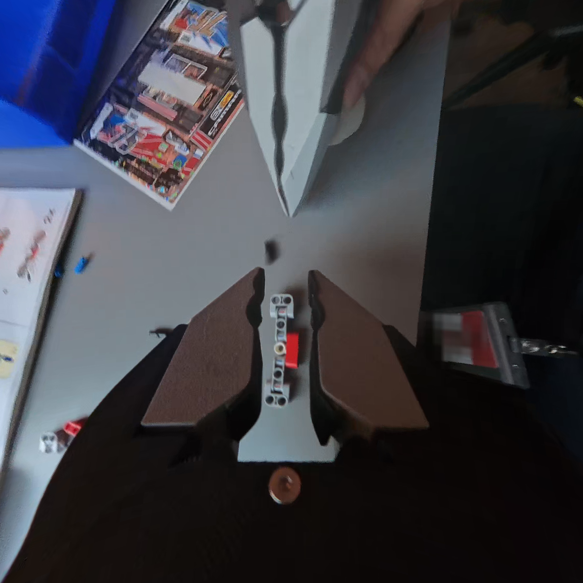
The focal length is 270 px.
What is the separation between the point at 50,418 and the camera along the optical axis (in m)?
0.217

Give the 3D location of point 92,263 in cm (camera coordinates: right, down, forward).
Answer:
(-17.8, -2.4, 23.9)

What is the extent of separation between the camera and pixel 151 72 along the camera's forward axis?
26.8cm

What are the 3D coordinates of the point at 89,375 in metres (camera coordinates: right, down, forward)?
(-0.166, 0.069, 0.217)

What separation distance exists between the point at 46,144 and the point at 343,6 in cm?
32.0

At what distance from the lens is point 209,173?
227 mm

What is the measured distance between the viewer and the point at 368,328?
9.3cm

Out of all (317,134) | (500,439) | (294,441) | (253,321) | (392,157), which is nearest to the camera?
(253,321)

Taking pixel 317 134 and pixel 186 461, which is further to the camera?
pixel 317 134

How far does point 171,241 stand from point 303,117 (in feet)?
0.465

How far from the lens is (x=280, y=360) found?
17.8 cm

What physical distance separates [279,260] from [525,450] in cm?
25.4

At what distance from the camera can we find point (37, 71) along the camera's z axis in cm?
22.8

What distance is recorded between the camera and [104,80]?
0.927ft

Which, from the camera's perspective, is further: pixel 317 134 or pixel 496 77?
pixel 496 77

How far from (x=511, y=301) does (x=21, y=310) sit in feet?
1.454

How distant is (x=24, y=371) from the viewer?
227 mm

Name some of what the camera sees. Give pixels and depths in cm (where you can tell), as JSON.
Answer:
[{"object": "blue bin", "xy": [29, 53]}, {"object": "open instruction booklet", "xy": [8, 306], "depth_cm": 24.7}, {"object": "grey table", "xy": [175, 289], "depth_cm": 21.3}, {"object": "shiny sticker sheet", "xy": [171, 94], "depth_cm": 25.5}]
